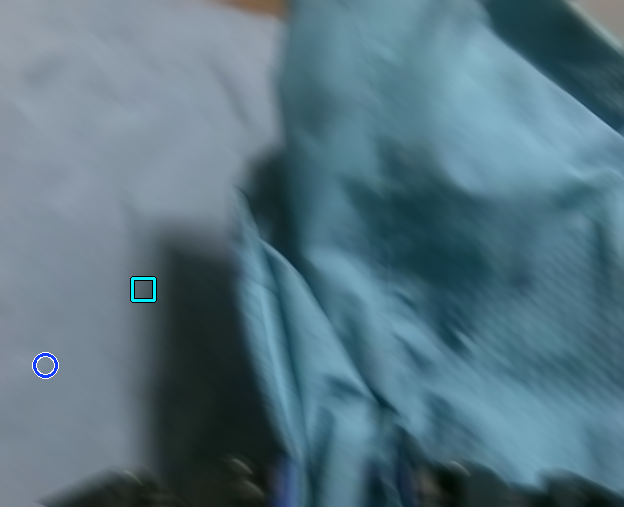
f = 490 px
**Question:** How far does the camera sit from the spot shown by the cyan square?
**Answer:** ~28.9 centimetres.

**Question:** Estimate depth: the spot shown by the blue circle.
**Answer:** ~21.4 centimetres.

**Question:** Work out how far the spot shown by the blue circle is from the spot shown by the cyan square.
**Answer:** ~8.6 centimetres.

